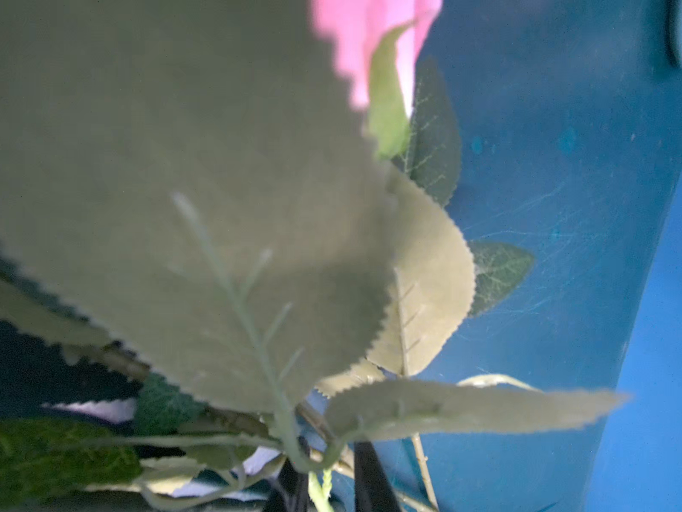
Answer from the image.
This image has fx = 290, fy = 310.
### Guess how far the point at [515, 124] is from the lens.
around 15.6 cm

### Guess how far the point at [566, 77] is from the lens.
around 17.2 cm

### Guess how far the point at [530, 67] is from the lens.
around 15.5 cm

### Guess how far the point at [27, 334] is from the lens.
around 6.7 cm

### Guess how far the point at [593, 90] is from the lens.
around 18.8 cm

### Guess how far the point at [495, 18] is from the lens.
around 13.7 cm

